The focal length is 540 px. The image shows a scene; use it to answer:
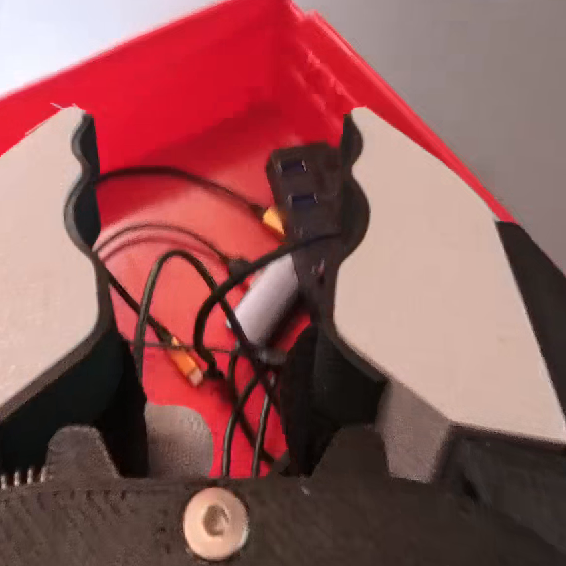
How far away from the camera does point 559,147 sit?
1.281 ft

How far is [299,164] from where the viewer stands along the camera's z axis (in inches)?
13.02

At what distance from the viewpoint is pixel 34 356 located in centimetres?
7.0

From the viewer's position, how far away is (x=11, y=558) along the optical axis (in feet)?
0.171

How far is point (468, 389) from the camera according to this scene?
0.239 feet

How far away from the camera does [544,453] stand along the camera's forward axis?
0.069m
